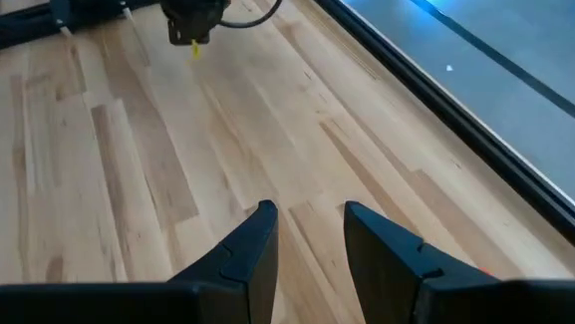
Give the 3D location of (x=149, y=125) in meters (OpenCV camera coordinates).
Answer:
(-0.184, -0.049, 0.428)

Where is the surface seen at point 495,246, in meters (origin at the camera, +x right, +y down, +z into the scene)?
(0.208, 0.085, 0.321)

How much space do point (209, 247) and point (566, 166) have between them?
1632mm

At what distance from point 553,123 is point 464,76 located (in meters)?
0.45

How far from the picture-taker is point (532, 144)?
4.699 feet

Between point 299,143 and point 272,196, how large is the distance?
8.1 cm

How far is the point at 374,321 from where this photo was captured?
3.17 inches

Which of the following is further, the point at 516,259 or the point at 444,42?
the point at 444,42

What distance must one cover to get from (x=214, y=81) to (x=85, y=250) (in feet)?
0.90

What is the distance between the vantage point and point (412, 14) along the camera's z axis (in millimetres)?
2020

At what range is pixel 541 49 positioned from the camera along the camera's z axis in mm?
1780

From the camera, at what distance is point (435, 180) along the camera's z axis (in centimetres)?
36.5

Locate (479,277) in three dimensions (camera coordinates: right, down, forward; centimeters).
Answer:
(3.6, 2.2, 6.1)

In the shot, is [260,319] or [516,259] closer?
[260,319]

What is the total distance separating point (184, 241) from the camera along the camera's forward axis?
337mm

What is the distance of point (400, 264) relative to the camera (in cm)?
6.6

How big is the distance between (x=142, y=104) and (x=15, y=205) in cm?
19.1

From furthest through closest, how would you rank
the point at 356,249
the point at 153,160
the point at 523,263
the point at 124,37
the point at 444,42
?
the point at 444,42 > the point at 124,37 > the point at 153,160 > the point at 523,263 > the point at 356,249

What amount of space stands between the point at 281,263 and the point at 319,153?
0.461 ft

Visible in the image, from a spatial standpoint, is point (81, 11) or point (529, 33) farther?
point (529, 33)

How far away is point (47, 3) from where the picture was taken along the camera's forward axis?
570 millimetres

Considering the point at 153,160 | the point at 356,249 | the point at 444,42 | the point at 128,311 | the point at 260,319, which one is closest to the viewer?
the point at 128,311

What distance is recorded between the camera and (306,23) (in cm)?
53.8
